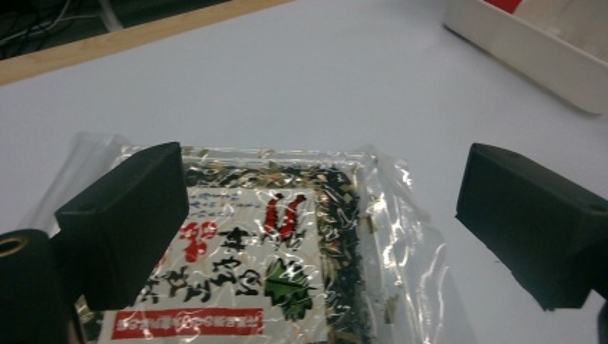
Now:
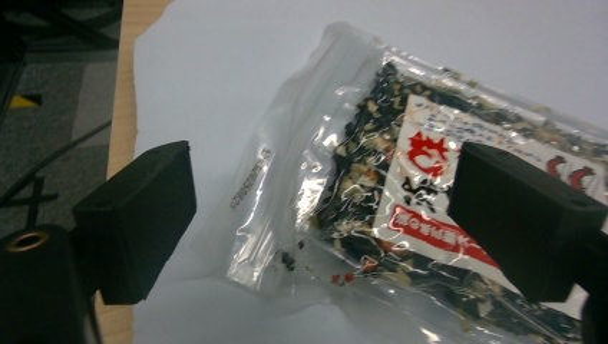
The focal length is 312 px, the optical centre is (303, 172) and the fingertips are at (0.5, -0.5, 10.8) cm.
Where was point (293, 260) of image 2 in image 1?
out of view
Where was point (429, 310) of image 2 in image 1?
out of view
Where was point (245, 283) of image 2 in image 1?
out of view
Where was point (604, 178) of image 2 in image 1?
[313, 199]
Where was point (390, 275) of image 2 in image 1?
out of view
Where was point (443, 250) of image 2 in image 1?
[162, 337]
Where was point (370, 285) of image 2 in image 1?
out of view
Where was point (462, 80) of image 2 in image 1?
[193, 153]
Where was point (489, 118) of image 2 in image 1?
[217, 182]
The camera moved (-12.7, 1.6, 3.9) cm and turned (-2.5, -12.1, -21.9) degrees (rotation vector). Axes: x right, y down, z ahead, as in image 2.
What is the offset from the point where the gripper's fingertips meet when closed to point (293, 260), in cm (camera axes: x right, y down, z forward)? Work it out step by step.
In image 1: out of view, so can't triangulate
Depth by eye ≈ 13.6 cm
Right of the camera = (x - centre x) × depth / focal length = (293 - 303) × 13.6 / 312 = -0.4 cm
Down from the camera = (y - centre y) × depth / focal length = (260 - 172) × 13.6 / 312 = 3.8 cm
From the fingertips = (right, down, depth) - fingertips = (-0.4, 3.8, 13.6) - (0.5, -0.5, 10.8) = (-0.9, 4.3, 2.8) cm
Would closing now pinch that exact spot? no
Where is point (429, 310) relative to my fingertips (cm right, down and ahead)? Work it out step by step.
In image 1: out of view, so can't triangulate
Depth by eye ≈ 12.6 cm
Right of the camera = (x - centre x) × depth / focal length = (429 - 303) × 12.6 / 312 = 5.1 cm
Down from the camera = (y - centre y) × depth / focal length = (310 - 172) × 12.6 / 312 = 5.6 cm
From the fingertips = (right, down, depth) - fingertips = (5.1, 5.6, 12.6) - (0.5, -0.5, 10.8) = (4.6, 6.1, 1.8) cm
Would closing now pinch that exact spot? no
